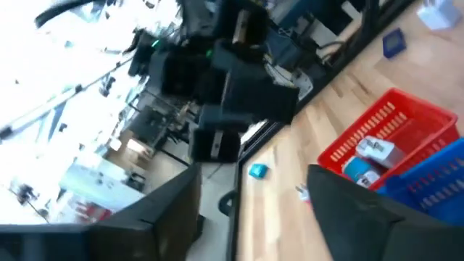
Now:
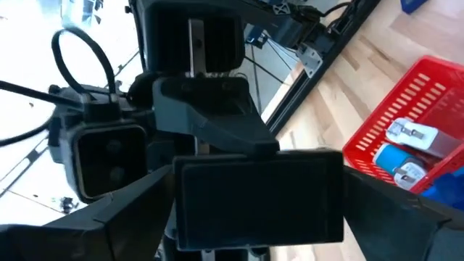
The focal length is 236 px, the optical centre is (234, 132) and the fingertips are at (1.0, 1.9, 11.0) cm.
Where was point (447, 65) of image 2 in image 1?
[409, 97]
